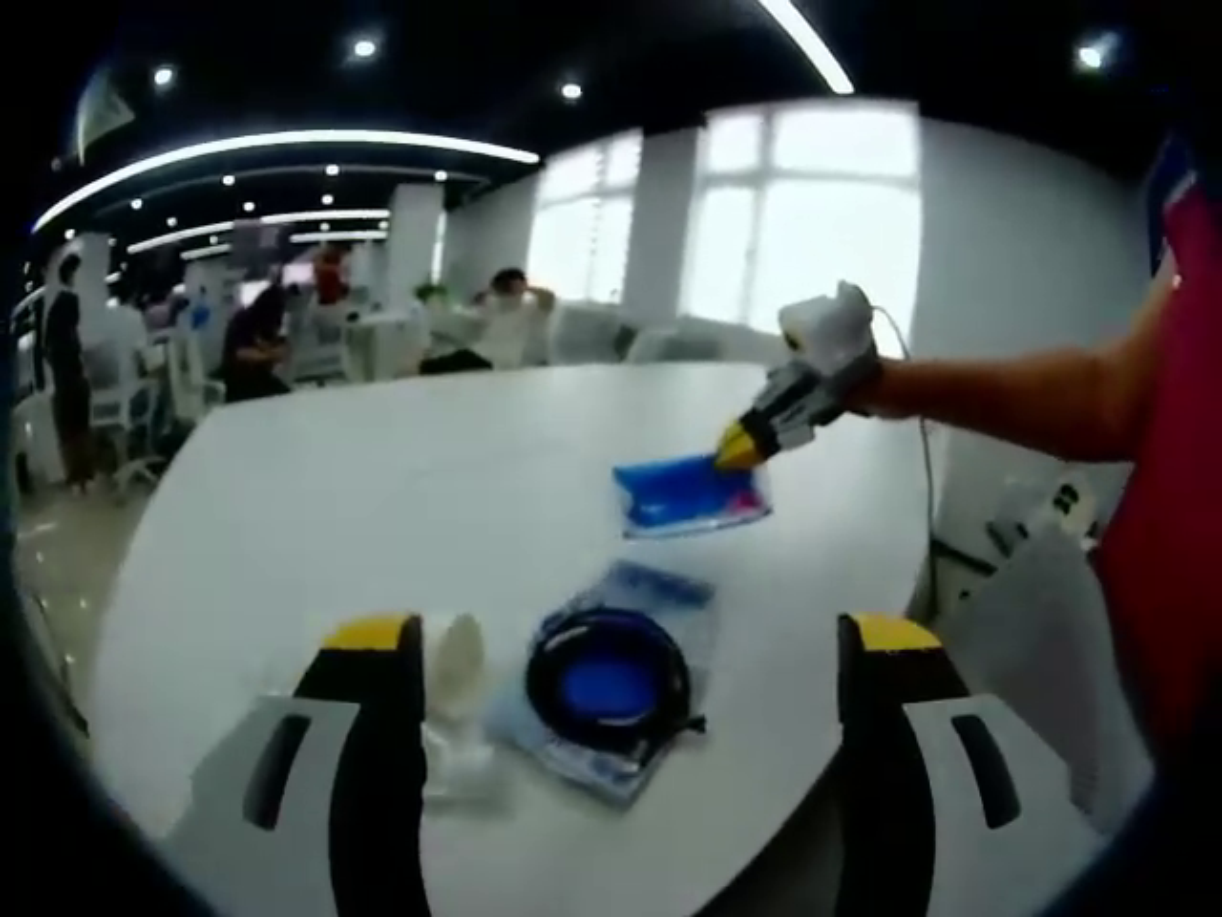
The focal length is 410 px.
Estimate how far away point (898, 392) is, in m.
0.300
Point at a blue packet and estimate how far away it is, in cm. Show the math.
Location: (676, 495)
Opposite edges: (623, 504), (763, 484)
Apparent size = √((763 − 623)² + (504 − 484)²) = 141 px
Real size ≈ 13.1 cm
Depth = focal length × real size ÷ apparent size = 410 × 13.1 ÷ 141 = 38.1 cm
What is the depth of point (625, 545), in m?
0.435
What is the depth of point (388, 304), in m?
4.606
